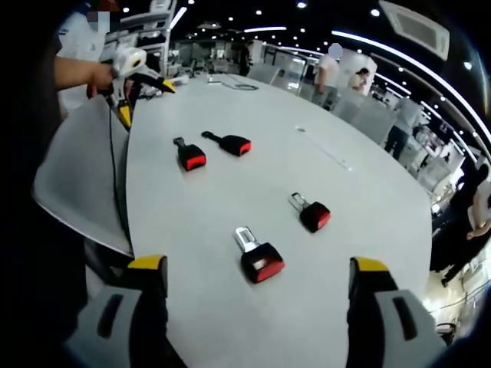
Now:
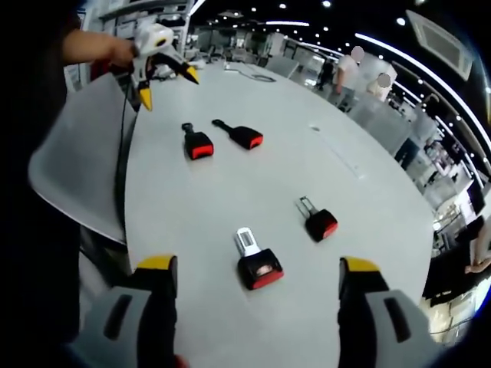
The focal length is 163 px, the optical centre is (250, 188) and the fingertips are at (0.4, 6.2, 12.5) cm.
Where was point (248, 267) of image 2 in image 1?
[250, 262]
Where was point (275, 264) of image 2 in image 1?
[276, 257]
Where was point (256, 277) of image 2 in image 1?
[258, 270]
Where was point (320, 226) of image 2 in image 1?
[314, 217]
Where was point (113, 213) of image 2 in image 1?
[118, 228]
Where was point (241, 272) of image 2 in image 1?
[244, 267]
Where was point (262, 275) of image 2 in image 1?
[263, 268]
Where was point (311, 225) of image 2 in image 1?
[305, 218]
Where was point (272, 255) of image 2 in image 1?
[272, 248]
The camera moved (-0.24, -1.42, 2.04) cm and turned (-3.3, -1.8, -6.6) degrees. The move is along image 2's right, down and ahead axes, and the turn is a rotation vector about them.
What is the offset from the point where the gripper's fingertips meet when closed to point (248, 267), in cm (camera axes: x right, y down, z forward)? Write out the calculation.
Match in image 1: (250, 262)
Lens distortion: too large to triangulate
Estimated depth ~ 18.7 cm
Right of the camera ~ -0.3 cm
Down from the camera ~ 10.0 cm
Offset = (right, down, depth) - fingertips = (-0.3, 10.0, 18.7) - (0.4, 6.2, 12.5) = (-0.7, 3.8, 6.2) cm
Would the fingertips close on that exact spot? no
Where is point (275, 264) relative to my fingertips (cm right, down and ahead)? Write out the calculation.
Match in image 1: (276, 257)
Lens distortion: too large to triangulate
Estimated depth ~ 19.3 cm
Right of the camera ~ 3.2 cm
Down from the camera ~ 10.0 cm
Offset = (right, down, depth) - fingertips = (3.2, 10.0, 19.3) - (0.4, 6.2, 12.5) = (2.8, 3.8, 6.8) cm
Would the fingertips close on that exact spot? no
